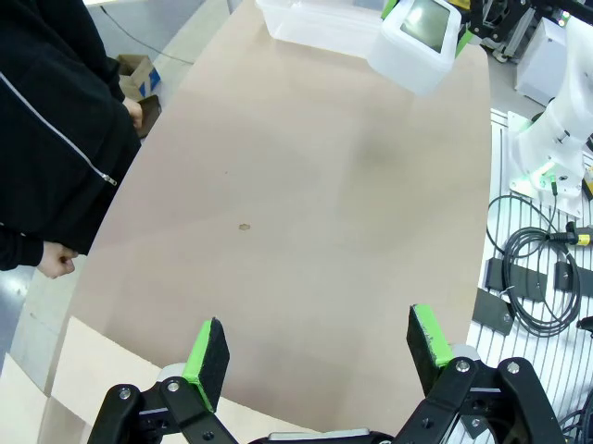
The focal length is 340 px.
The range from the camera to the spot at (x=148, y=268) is 474 millimetres.
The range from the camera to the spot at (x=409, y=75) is 263 millimetres.
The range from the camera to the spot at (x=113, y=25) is 1546 millimetres.
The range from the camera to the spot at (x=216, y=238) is 485 millimetres.
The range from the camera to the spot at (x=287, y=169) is 519 millimetres.
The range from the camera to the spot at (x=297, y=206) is 497 millimetres.
